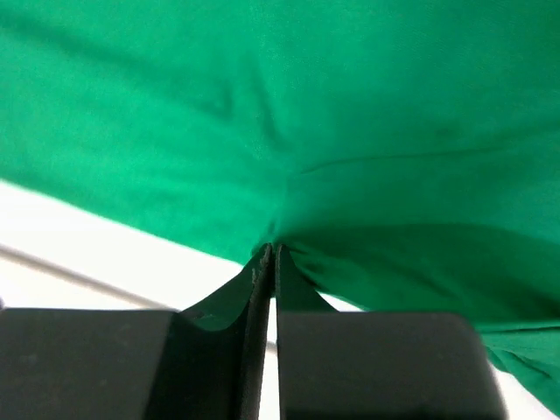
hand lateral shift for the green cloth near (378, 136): Right 1.7 in
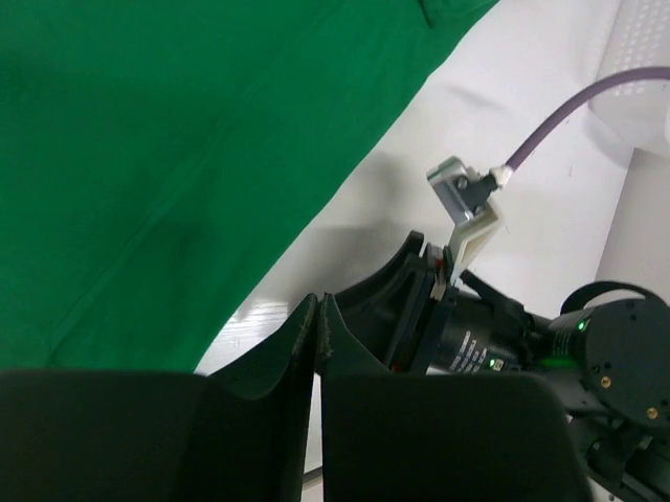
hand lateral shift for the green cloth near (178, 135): Left 3.3 in
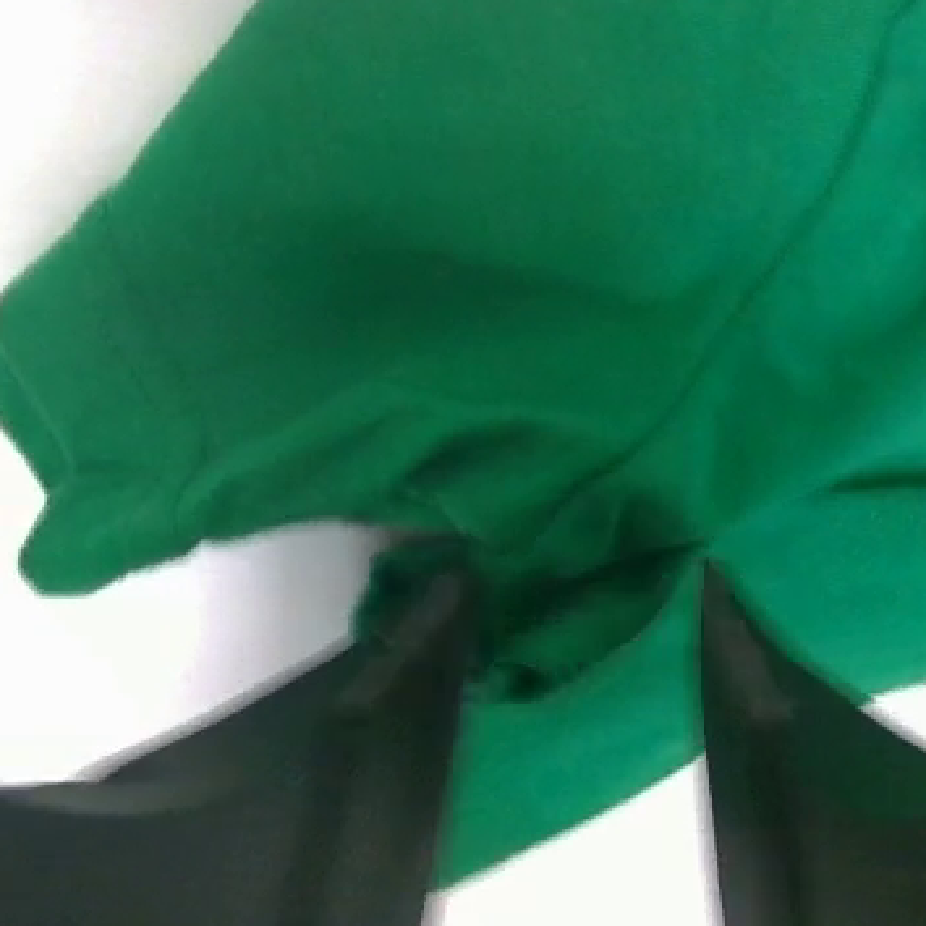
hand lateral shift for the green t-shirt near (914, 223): Right 2.3 in
